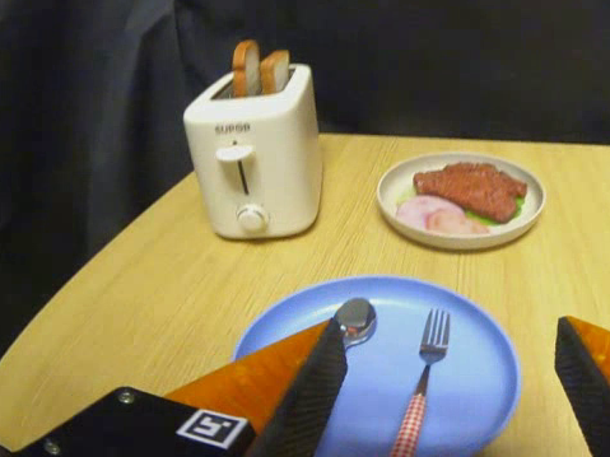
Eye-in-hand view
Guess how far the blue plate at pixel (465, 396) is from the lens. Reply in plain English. The blue plate at pixel (465, 396) is at a depth of 25.5cm.
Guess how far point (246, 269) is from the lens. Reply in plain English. Point (246, 269) is at a depth of 42.8cm.
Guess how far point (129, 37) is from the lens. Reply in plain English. Point (129, 37) is at a depth of 73.3cm.
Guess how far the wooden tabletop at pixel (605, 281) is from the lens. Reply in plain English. The wooden tabletop at pixel (605, 281) is at a depth of 31.2cm.
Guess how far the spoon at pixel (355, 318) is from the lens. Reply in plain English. The spoon at pixel (355, 318) is at a depth of 33.0cm.
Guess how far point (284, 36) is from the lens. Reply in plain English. Point (284, 36) is at a depth of 72.8cm.
